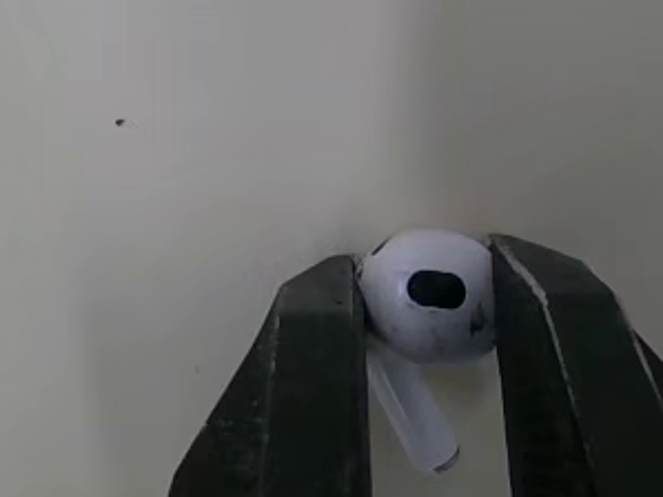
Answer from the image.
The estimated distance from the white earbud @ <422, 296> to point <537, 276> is 14 mm.
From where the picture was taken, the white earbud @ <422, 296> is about 91 mm away.
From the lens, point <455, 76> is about 97 mm away.
